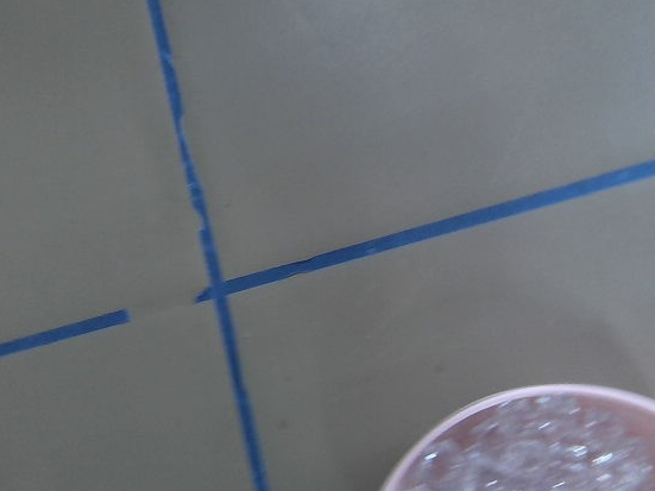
Operator: Which object lies further away from the lens, the point at [570, 398] or the point at [233, 44]?
Robot: point at [233, 44]
Operator: Please report the distance between the lens and the point at [524, 287]. (in mm)
Robot: 368
Operator: What is the Euclidean distance between the point at [524, 287] and the point at [581, 423], in mm?
Robot: 90
Operator: Depth estimate for the point at [581, 423], please. (in mm)
Robot: 322
Operator: The point at [430, 171] is how far from the camera, in mm?
Robot: 380
Operator: Find out if the point at [83, 467] is farther than 600 millimetres from the camera
Robot: No
